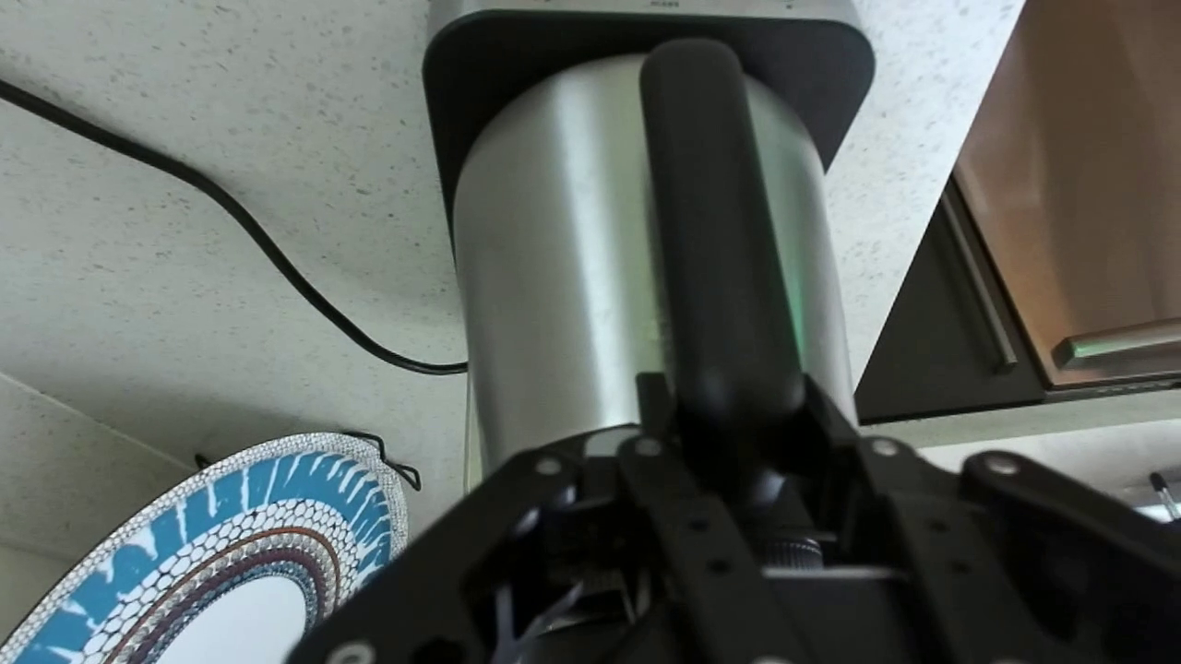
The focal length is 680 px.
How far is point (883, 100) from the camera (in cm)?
31.8
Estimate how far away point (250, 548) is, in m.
0.534
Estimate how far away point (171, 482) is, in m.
0.621
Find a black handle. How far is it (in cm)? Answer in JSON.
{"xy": [735, 356], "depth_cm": 15.5}
